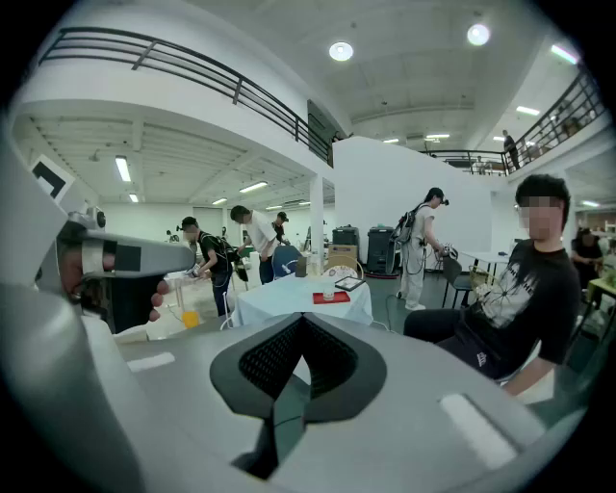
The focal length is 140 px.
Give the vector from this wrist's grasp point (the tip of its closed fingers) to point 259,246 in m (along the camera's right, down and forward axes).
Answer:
(-0.589, -0.022, 1.669)

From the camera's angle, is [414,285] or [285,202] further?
[285,202]

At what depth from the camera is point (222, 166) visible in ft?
9.314

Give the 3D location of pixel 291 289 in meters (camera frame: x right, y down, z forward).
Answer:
(-0.102, 0.297, 0.916)

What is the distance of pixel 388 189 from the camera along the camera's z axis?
3.027 m

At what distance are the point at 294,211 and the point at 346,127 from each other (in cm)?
414.4

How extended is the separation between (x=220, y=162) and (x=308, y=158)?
191.8 cm

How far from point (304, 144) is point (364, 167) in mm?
1573

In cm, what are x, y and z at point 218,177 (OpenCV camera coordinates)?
(-219.0, -164.5, 312.9)

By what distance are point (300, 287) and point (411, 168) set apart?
11.739ft

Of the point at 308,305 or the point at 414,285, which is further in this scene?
the point at 414,285

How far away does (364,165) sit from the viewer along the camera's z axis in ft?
10.767

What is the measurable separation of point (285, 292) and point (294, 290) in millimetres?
60

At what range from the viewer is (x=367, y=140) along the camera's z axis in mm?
3151

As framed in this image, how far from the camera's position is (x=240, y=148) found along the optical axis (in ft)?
7.575

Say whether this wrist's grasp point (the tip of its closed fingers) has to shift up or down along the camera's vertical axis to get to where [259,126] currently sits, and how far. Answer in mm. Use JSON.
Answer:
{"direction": "up", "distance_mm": 1857}

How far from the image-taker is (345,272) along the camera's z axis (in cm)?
148.4

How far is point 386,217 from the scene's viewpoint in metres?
3.104

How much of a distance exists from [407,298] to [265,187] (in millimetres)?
4983

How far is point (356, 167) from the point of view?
3.411m

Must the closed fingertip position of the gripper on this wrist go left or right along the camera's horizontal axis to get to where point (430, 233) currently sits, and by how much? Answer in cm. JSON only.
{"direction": "right", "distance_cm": 133.4}

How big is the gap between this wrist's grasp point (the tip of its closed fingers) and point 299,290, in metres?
0.834

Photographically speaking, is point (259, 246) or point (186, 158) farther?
point (186, 158)

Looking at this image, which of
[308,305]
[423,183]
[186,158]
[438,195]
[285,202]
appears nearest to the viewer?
[308,305]

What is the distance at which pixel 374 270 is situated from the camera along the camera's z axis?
2.812m

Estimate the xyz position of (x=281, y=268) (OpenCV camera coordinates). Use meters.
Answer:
(-0.302, 0.294, 1.706)

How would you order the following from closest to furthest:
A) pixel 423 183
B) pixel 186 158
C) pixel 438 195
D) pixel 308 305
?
pixel 308 305
pixel 438 195
pixel 186 158
pixel 423 183
